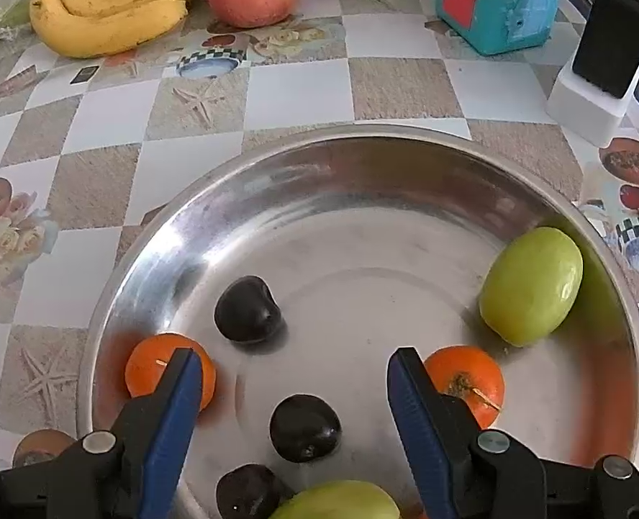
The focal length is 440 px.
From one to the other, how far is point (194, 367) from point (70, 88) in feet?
0.983

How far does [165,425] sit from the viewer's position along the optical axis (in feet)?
0.276

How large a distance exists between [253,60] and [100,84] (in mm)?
123

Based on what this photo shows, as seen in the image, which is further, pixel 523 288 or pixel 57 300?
pixel 57 300

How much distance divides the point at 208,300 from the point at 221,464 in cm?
7.6

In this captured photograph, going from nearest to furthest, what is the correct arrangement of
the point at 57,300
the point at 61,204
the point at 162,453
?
the point at 162,453, the point at 57,300, the point at 61,204

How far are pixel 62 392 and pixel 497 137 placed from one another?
0.275 m

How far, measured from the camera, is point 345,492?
0.136 metres

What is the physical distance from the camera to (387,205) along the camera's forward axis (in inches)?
8.46

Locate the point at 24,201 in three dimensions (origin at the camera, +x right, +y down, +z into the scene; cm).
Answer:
(-19.8, -3.8, 24.7)

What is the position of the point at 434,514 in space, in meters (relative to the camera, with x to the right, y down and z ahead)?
(0.023, 0.050, 0.074)

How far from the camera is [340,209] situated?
216 millimetres

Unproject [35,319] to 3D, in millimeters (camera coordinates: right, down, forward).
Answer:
(-157, 35, 207)

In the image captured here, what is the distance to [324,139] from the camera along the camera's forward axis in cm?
20.2

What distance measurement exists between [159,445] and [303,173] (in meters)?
0.153

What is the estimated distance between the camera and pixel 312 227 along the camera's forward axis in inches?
8.46

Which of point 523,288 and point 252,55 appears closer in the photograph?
point 523,288

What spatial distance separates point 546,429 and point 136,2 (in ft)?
1.341

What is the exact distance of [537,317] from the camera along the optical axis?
0.515 feet

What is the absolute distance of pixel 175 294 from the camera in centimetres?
19.6

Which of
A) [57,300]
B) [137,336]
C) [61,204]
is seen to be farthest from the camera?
[61,204]

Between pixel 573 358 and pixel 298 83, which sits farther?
pixel 298 83

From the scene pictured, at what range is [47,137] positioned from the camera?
272 millimetres
